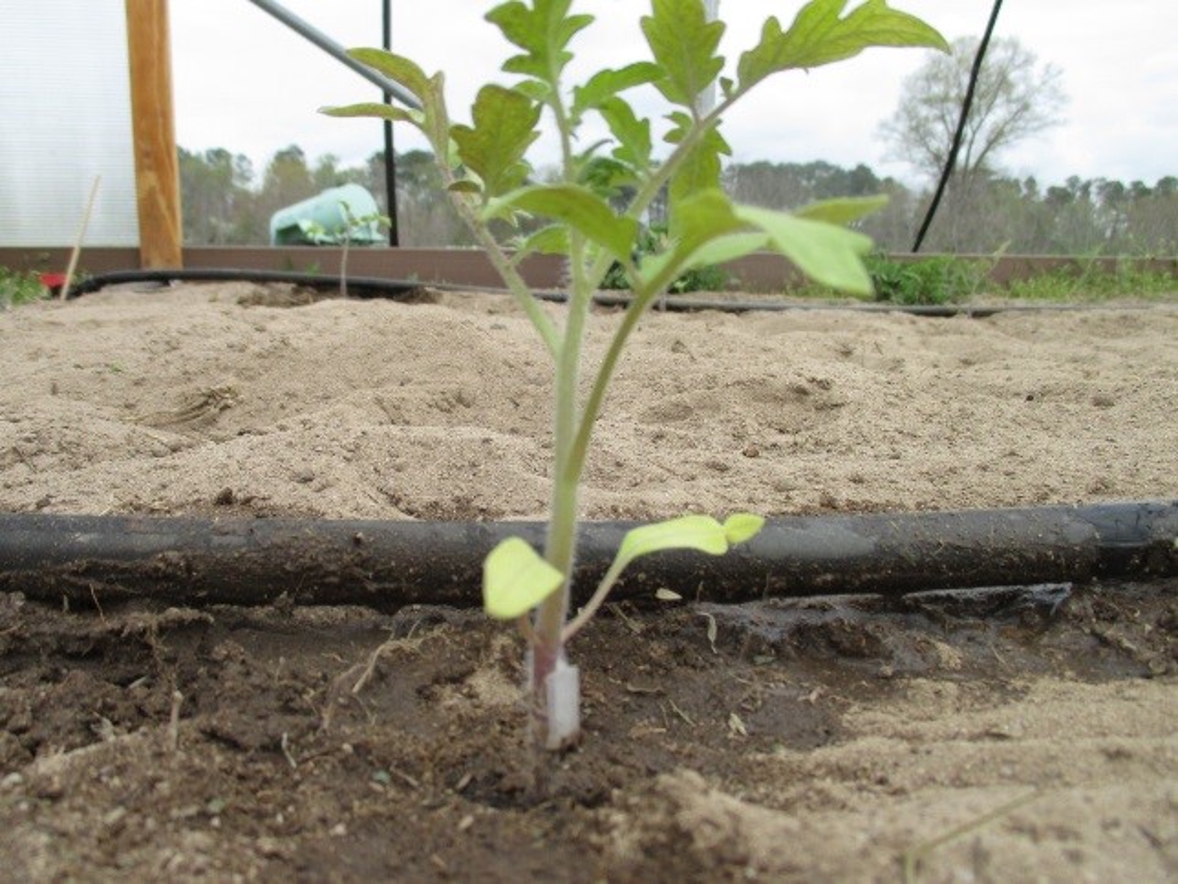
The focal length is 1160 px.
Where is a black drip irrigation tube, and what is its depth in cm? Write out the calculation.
Position in the image: (560, 297)
Endpoints: (70, 290), (1138, 304)
Span in the image = sqrt((1138 - 70)^2 + (304 - 290)^2) = 1068 px
True span ≈ 170.0 cm
Depth = focal length * true span / span in the image = 1160 * 170.0 / 1068 = 184.6 cm
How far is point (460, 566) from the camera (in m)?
0.723
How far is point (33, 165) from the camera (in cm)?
198.6
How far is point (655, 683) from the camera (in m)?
0.683
